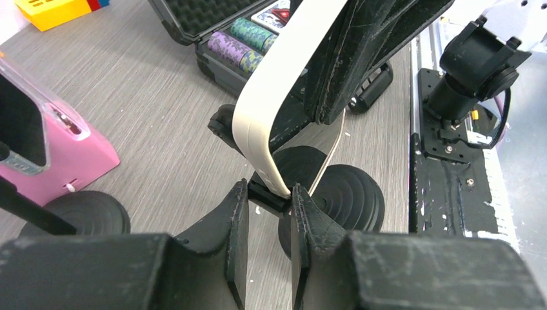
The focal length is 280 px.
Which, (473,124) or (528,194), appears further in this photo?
(473,124)

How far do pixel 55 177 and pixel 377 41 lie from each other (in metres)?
0.363

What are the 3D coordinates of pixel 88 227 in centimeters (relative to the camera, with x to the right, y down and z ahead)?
(-20.6, 8.0, 30.6)

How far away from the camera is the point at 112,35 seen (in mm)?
515

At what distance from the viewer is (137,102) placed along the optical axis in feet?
1.420

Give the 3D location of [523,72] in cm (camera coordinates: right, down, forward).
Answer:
(49.7, -16.6, 54.9)

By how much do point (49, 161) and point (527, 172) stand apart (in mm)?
588

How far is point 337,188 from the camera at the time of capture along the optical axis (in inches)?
11.25

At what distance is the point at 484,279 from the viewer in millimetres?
31

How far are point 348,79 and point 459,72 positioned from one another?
1.186ft

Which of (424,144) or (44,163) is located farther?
(424,144)

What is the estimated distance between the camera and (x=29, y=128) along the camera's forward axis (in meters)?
0.198

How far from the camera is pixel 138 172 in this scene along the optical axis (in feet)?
1.211

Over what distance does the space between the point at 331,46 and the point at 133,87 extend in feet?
1.427

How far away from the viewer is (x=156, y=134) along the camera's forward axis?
403 millimetres

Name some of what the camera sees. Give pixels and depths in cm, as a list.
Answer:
- open case (245, 39): 44.7 cm
- pink phone (58, 148): 29.9 cm

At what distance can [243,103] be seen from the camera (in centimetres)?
8.0

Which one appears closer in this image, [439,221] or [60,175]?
[60,175]
